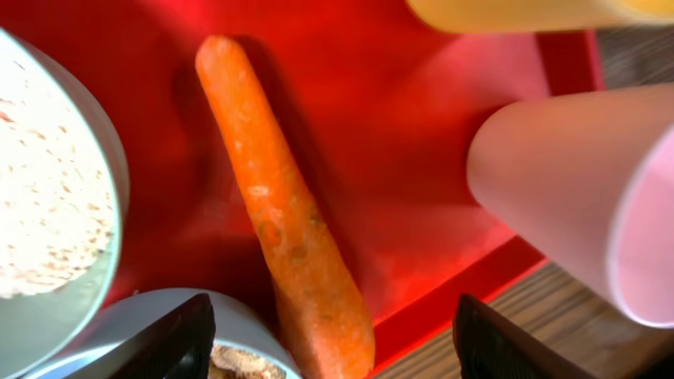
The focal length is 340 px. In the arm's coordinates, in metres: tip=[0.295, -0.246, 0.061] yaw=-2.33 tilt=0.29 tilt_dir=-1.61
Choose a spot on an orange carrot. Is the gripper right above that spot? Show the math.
Orange carrot: pixel (279, 211)
Where the gripper would land: (316, 261)
Error right in the image: about -0.012 m
Error up in the image: about 0.019 m
Image right, in the arm's axes = (cos(yaw), sin(yaw)) = (cos(-2.33), sin(-2.33)) = (-0.688, -0.725)
Image up, in the arm's axes = (-sin(yaw), cos(yaw)) = (0.725, -0.688)
Move = error right * image right + error up * image up = -0.012 * (-0.688, -0.725) + 0.019 * (0.725, -0.688) = (0.022, -0.004) m
Goal = tip + move = (0.295, -0.246) + (0.022, -0.004) = (0.317, -0.250) m
Length of the move = sqrt(0.022^2 + (-0.004)^2) = 0.022 m
Lined up (within 0.02 m)? 0.022 >= 0.02, so no
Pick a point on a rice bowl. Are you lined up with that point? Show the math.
Rice bowl: pixel (42, 200)
Where the gripper would land: (316, 261)
Error right in the image: about -0.097 m
Error up in the image: about 0.021 m
Image right, in the arm's axes = (cos(yaw), sin(yaw)) = (cos(-2.33), sin(-2.33)) = (-0.688, -0.725)
Image up, in the arm's axes = (-sin(yaw), cos(yaw)) = (0.725, -0.688)
Move = error right * image right + error up * image up = -0.097 * (-0.688, -0.725) + 0.021 * (0.725, -0.688) = (0.082, 0.056) m
Goal = tip + move = (0.295, -0.246) + (0.082, 0.056) = (0.377, -0.190) m
Length of the move = sqrt(0.082^2 + 0.056^2) = 0.099 m
Lined up (within 0.02 m)? 0.099 >= 0.02, so no
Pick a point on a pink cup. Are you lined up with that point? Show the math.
Pink cup: pixel (568, 190)
Where the gripper would land: (316, 261)
Error right in the image: about 0.068 m
Error up in the image: about 0.033 m
Image right, in the arm's axes = (cos(yaw), sin(yaw)) = (cos(-2.33), sin(-2.33)) = (-0.688, -0.725)
Image up, in the arm's axes = (-sin(yaw), cos(yaw)) = (0.725, -0.688)
Move = error right * image right + error up * image up = 0.068 * (-0.688, -0.725) + 0.033 * (0.725, -0.688) = (-0.023, -0.072) m
Goal = tip + move = (0.295, -0.246) + (-0.023, -0.072) = (0.272, -0.318) m
Length of the move = sqrt((-0.023)^2 + (-0.072)^2) = 0.076 m
Lined up (within 0.02 m)? 0.076 >= 0.02, so no
